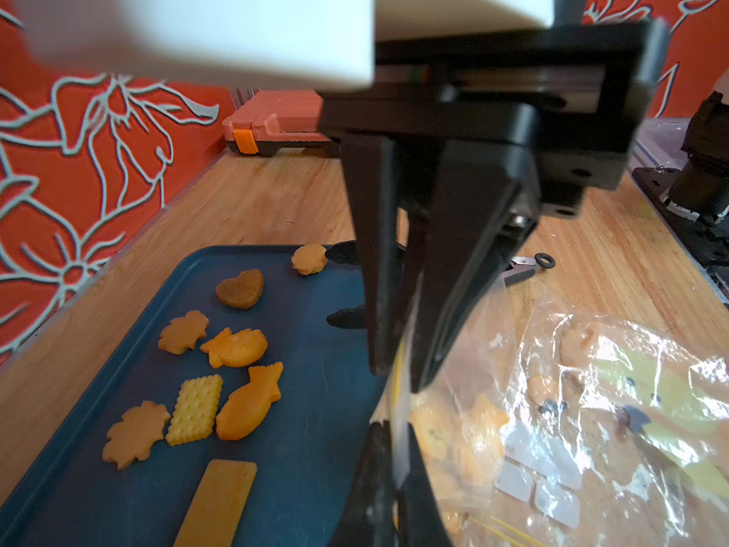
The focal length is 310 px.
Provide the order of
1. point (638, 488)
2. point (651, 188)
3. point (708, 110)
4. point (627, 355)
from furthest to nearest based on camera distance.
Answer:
1. point (651, 188)
2. point (708, 110)
3. point (627, 355)
4. point (638, 488)

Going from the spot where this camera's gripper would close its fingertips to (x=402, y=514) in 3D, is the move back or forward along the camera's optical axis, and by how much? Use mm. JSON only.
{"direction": "back", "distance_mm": 28}

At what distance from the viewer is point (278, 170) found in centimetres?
55.9

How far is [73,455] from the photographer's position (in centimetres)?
26.8

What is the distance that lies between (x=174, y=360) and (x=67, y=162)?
290mm

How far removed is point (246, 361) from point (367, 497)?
0.815 ft

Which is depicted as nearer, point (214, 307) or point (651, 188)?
point (214, 307)

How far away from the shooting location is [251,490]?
23.0cm

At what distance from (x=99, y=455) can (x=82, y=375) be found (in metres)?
0.09

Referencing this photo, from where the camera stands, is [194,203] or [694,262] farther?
[194,203]

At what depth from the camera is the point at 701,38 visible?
0.49m

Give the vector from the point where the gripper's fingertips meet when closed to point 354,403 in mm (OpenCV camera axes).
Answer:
(-17, 53, 164)

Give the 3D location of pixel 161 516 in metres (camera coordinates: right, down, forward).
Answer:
(-0.135, 0.153, 0.228)

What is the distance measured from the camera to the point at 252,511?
0.726ft

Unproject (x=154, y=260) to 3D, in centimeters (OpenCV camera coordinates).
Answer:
(-26.6, -1.6, 42.6)

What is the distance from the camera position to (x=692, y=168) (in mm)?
341

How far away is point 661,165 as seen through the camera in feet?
1.47

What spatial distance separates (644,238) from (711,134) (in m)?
0.13

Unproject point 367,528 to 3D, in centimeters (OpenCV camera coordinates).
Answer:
(0.1, 4.7, 6.3)

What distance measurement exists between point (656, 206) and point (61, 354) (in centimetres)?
73.2

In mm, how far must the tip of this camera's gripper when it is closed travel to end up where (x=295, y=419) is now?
185

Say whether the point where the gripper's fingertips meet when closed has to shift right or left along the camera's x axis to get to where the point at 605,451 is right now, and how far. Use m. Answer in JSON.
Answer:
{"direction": "right", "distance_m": 0.170}

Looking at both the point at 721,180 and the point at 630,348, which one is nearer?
the point at 630,348

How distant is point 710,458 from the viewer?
0.656ft

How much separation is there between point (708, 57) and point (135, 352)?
3.321 feet

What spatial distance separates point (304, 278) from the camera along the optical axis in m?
0.37

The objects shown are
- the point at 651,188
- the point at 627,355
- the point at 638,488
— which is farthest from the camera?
the point at 651,188
